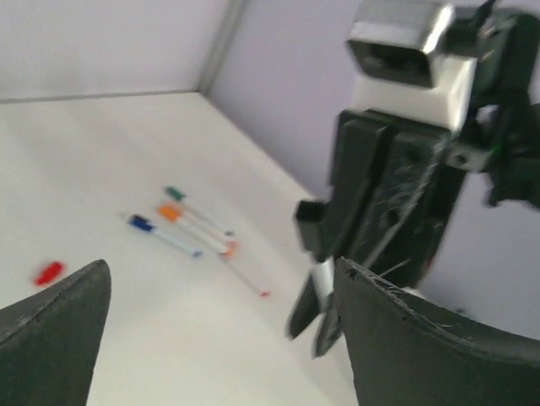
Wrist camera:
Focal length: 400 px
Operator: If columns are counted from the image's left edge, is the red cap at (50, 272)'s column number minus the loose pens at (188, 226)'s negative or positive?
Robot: negative
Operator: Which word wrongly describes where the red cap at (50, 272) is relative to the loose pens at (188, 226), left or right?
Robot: right
